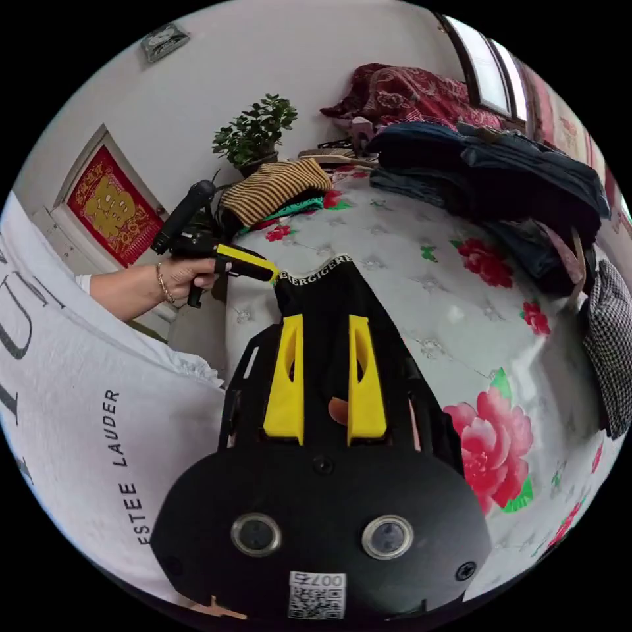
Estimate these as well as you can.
The spot at column 459, row 306 is at a depth of 24.6 centimeters.
Comparing the spot at column 457, row 280 and the spot at column 316, row 205, the more distant object is the spot at column 316, row 205.
The distance from the camera to the spot at column 292, row 215 is 50.5 centimeters.
From the lens, the spot at column 237, row 355 is about 29.8 centimeters away.
The spot at column 367, row 197 has a depth from the camera of 47.0 centimeters.
Relative to the camera, the spot at column 451, row 264 sits at a depth of 28.9 centimeters.
